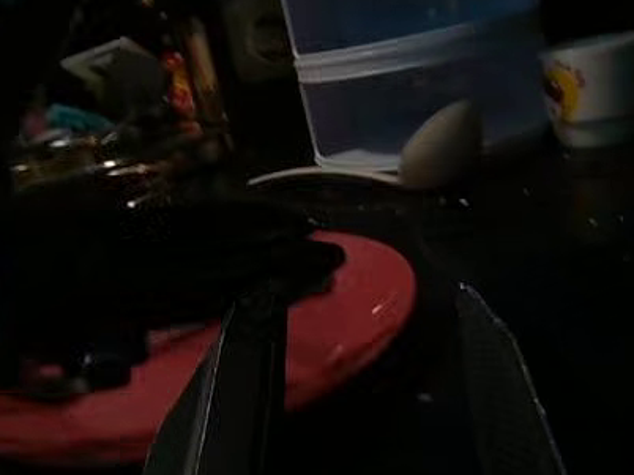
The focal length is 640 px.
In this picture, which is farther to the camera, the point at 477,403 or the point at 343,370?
the point at 343,370

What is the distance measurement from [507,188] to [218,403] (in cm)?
43.2

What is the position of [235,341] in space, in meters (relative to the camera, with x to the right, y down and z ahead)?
(-0.011, 0.014, 0.089)

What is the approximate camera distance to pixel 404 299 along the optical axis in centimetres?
29.1

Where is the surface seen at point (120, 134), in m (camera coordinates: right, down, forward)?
(-0.228, -0.120, 0.741)

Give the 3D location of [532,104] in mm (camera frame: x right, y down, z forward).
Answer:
(192, -119, 567)

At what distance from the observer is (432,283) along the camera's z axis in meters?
0.345

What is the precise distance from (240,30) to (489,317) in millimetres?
767

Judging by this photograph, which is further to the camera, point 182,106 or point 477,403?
point 182,106

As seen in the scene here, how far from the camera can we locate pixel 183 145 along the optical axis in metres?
0.785

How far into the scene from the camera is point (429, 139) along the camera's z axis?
472mm

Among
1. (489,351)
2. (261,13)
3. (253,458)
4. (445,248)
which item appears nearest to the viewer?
(253,458)

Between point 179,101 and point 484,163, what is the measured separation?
75.5 centimetres

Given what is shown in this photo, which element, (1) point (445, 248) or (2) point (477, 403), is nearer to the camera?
(2) point (477, 403)

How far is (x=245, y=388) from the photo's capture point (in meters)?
0.081

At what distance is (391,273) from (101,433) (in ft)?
0.520

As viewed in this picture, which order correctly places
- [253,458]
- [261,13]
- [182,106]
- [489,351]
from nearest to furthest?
[253,458]
[489,351]
[261,13]
[182,106]

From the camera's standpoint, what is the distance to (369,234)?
44.7 cm

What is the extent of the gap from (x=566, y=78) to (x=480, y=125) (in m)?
0.096

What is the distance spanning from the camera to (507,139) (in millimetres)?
548

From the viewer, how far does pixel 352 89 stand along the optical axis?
1.898ft

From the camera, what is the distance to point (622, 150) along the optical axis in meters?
0.497

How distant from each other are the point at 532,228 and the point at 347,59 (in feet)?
0.765
